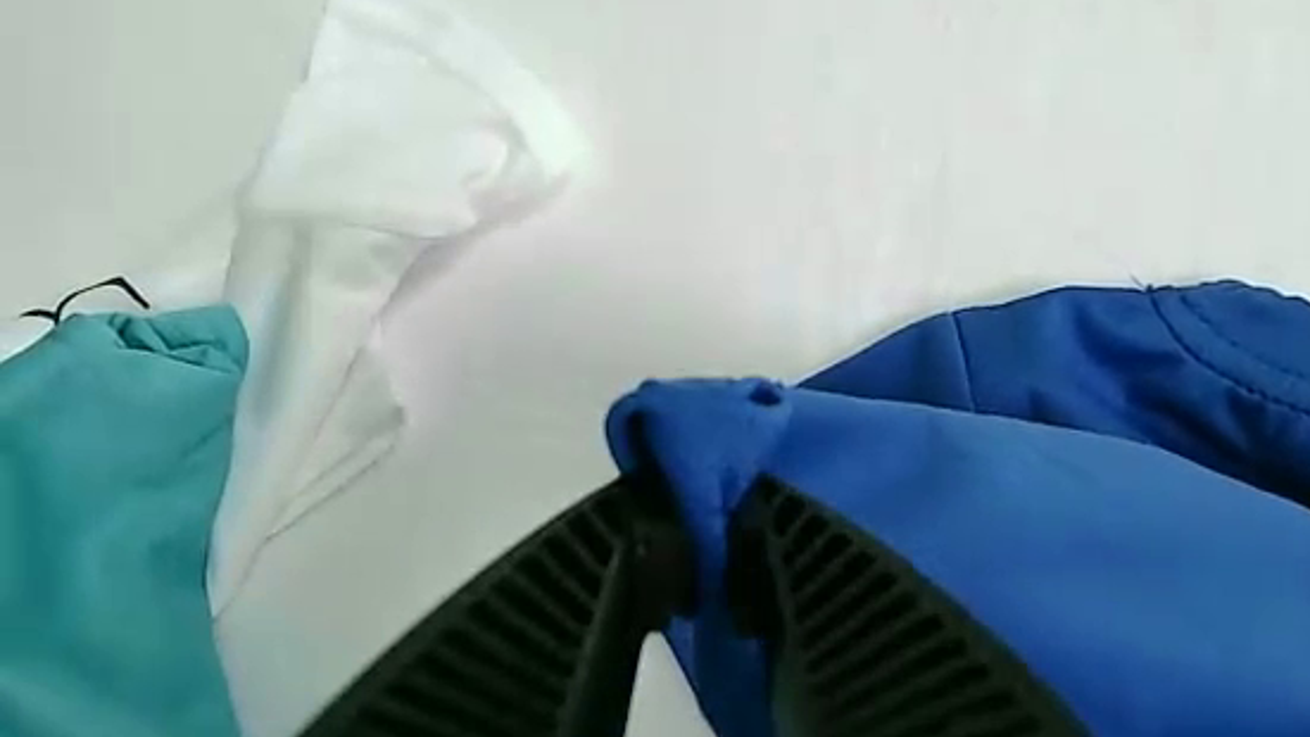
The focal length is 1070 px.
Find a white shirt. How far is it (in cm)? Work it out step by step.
Location: (383, 224)
Endpoints: (216, 618), (478, 30)
Size in the image = √((478 - 216)² + (618 - 30)²) = 644 px
Real size ≈ 18.7 cm
Distance = focal length · real size / size in the image = 1070 · 18.7 / 644 = 31.1 cm
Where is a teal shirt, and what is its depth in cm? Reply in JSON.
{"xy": [96, 557], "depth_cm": 28.2}
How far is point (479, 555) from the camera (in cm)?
28.2
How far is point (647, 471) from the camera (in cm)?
13.1
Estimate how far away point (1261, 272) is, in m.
0.266
